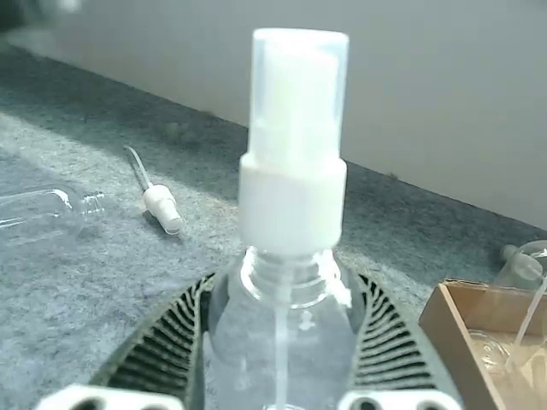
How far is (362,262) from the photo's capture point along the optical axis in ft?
1.093

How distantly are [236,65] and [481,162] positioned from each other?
0.309 m

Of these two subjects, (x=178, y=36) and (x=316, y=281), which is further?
(x=178, y=36)

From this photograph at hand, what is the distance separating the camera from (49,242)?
0.281 metres

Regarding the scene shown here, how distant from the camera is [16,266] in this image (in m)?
0.258

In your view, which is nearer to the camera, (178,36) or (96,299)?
(96,299)

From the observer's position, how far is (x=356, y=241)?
1.167 feet

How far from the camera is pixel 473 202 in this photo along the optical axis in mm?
456

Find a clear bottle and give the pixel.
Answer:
(283, 342)

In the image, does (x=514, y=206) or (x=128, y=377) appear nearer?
(x=128, y=377)

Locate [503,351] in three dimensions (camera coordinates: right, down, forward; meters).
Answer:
(0.159, 0.106, 0.279)

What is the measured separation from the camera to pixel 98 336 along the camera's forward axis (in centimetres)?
23.0

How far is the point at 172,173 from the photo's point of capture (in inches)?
15.18

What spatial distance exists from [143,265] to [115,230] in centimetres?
4.5

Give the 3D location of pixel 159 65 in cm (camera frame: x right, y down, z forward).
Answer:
(-16.5, -18.6, 51.2)

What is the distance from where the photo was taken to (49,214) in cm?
30.4

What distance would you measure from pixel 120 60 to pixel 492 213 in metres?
0.516

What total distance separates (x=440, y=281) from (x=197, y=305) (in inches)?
10.99
